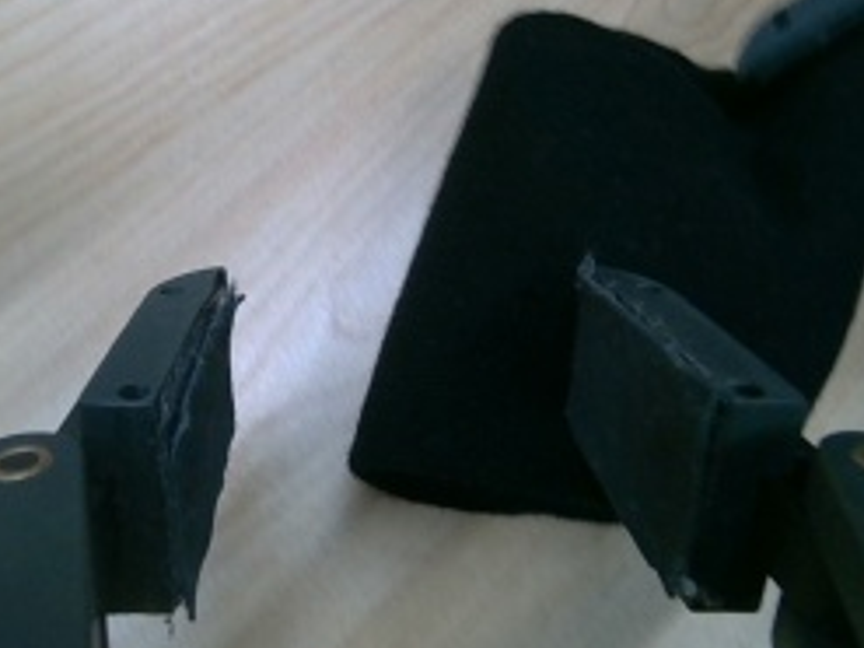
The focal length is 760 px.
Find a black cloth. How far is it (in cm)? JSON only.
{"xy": [634, 162], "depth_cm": 11.2}
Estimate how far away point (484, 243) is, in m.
0.110
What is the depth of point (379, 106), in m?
0.168
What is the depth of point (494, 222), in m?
0.110
